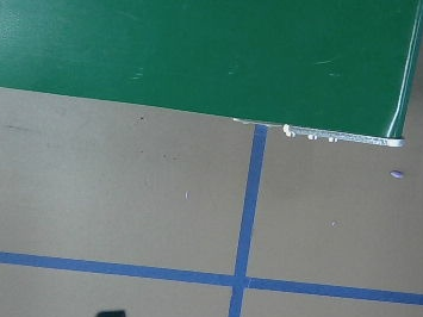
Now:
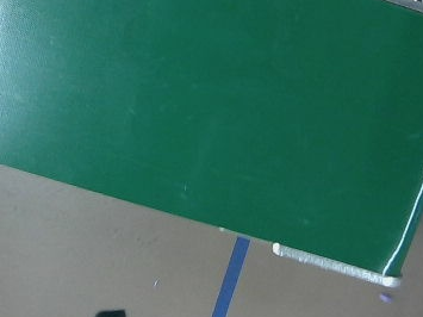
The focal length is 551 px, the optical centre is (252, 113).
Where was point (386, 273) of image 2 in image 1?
[390, 136]
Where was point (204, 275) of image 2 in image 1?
[229, 180]
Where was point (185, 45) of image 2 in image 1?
out of view
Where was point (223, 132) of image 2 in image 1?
[222, 30]
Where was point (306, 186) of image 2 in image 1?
[305, 67]
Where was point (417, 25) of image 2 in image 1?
out of view
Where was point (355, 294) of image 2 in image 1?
[369, 177]
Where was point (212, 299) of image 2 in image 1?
[240, 201]
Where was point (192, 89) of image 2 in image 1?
out of view
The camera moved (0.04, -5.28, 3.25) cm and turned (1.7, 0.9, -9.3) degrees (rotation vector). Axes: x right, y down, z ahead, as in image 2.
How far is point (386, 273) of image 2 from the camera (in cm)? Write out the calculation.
Same point in image 1: (390, 136)
Lens distortion: small
Corrected for the turn = (390, 136) rotated by (-1.7, -0.9, 9.3) degrees = (374, 174)
Disparity in y = 174 - 273 = -99 px
Pixels from centre = 174 - 113 = 61 px
Depth = (focal length * move down - pixels from centre * move ahead) / disparity = (551 * (-5.28) - 61 * 3.25) / (-99) = (-2909.28 - 198.25) / (-99) = -3107.53 / (-99) = 31.4 cm
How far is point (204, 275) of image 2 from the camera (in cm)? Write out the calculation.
Same point in image 1: (229, 180)
Lens distortion: small
Corrected for the turn = (229, 180) rotated by (-1.7, -0.9, 9.3) degrees = (208, 191)
Disparity in y = 191 - 275 = -84 px
Pixels from centre = 191 - 113 = 78 px
Depth = (focal length * move down - pixels from centre * move ahead) / disparity = (551 * (-5.28) - 78 * 3.25) / (-84) = (-2909.28 - 253.5) / (-84) = -3162.78 / (-84) = 37.7 cm
